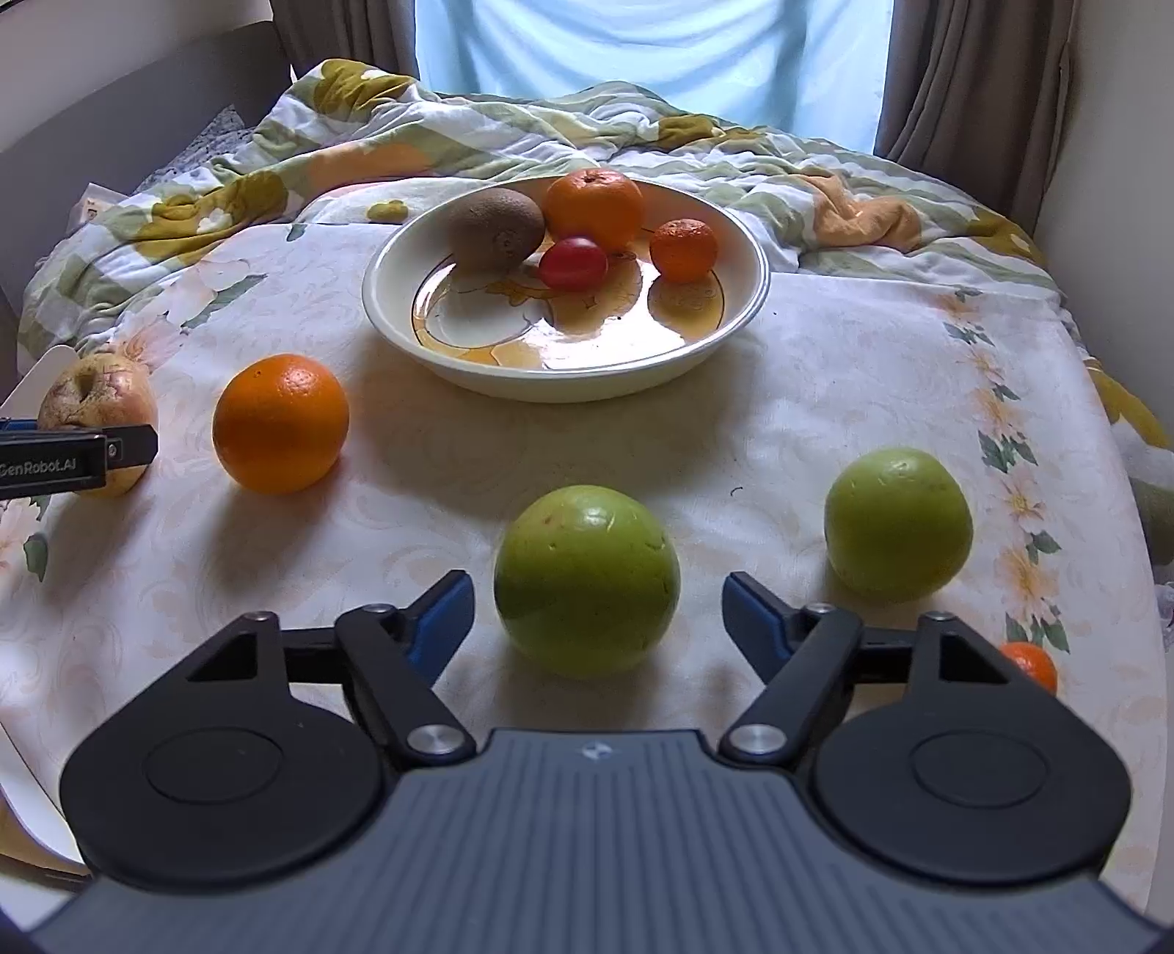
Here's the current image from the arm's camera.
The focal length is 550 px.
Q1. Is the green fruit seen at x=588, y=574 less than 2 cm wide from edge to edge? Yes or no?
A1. No.

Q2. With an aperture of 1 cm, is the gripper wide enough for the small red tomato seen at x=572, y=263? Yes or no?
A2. No.

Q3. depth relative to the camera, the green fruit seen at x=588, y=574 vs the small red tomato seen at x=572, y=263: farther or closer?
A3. closer

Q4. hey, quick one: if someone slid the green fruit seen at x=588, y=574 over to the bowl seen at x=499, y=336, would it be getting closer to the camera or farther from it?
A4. farther

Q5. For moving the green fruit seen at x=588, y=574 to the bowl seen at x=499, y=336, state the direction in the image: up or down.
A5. up

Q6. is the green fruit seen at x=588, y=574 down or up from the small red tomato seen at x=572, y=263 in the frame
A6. down

